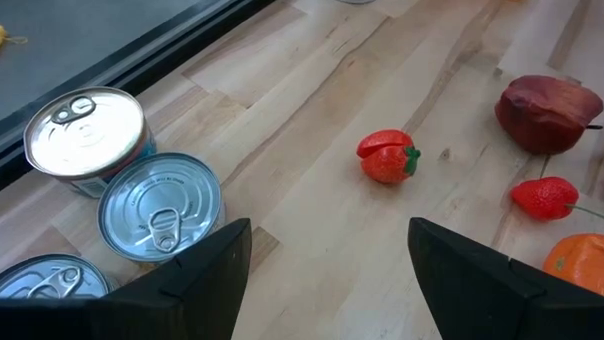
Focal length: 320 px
I want to know how far the point at (130, 141) is from the camera. Measure in m. No need to be exact. Leave out the unit.
0.24

I need to know: is the point at (550, 251) over 0.1 metres from the camera? Yes or no?
yes

Is the point at (29, 131) nearer the camera than the point at (396, 25), or is it the reverse?
point at (29, 131)

Camera distance of the point at (217, 41) (m)? No need to be exact. Leave out the unit.
0.37

how about the point at (277, 150), is it farther than 0.6 metres from the camera
Yes or no?
no

